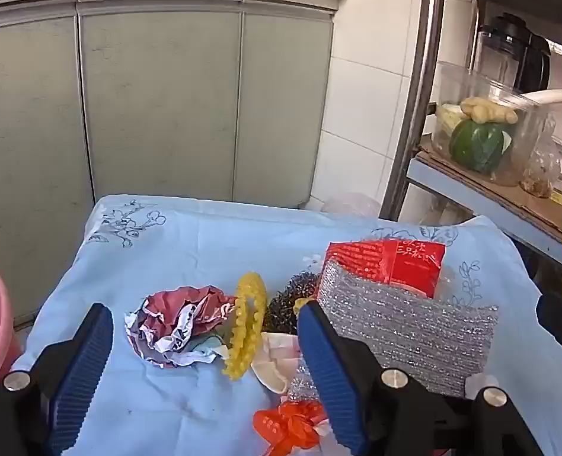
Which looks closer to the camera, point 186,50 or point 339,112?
point 186,50

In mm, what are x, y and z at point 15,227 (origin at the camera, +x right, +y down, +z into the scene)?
(-521, 2, 584)

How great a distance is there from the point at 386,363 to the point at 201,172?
78.1 cm

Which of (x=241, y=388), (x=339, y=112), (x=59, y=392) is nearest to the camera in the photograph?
(x=59, y=392)

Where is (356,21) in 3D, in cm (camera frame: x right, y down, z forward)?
(25.3, -60.6, 95.6)

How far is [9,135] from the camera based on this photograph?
501 millimetres

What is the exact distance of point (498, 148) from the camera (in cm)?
51.1

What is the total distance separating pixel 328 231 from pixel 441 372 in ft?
0.71

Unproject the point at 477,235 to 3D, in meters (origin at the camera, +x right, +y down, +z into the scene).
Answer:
(0.247, 0.011, 0.408)

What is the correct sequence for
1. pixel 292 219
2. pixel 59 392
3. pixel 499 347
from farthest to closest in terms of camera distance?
1. pixel 292 219
2. pixel 499 347
3. pixel 59 392

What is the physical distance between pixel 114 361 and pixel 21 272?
1.948ft

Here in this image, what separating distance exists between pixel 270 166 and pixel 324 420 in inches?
37.77

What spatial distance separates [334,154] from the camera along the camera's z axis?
1208mm

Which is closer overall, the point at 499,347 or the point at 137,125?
the point at 499,347

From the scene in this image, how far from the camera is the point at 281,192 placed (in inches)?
47.39

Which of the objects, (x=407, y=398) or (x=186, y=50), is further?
(x=186, y=50)

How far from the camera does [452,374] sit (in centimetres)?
20.1

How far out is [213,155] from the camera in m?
0.91

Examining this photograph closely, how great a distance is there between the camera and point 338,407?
0.08 meters

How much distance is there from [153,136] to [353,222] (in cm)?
52.7

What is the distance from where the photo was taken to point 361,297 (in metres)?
0.22

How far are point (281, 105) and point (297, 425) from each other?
37.26 inches

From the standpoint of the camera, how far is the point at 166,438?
0.19 m
